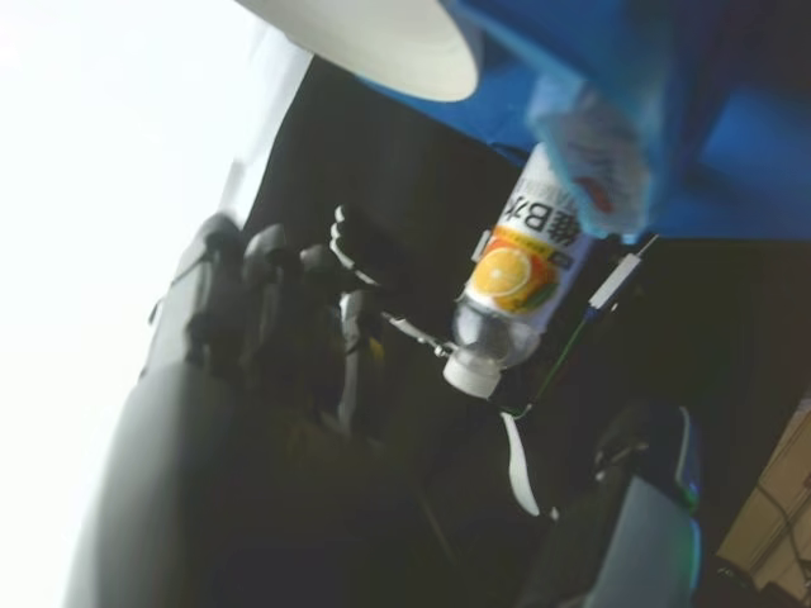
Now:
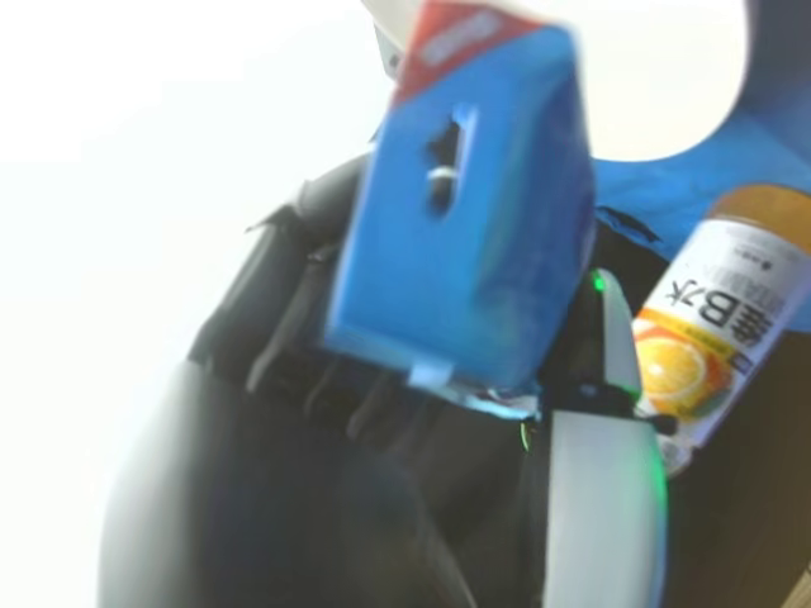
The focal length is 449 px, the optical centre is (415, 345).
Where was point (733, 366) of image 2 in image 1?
[553, 263]
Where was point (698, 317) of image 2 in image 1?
[524, 226]
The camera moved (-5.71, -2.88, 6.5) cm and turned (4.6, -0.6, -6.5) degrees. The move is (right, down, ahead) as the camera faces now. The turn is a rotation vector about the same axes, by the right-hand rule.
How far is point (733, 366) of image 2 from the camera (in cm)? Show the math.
Match in image 1: (553, 263)
Lens distortion: too large to triangulate
Depth: about 19.4 cm
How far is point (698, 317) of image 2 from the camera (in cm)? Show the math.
Match in image 1: (524, 226)
Lens distortion: too large to triangulate
Depth: about 19.8 cm
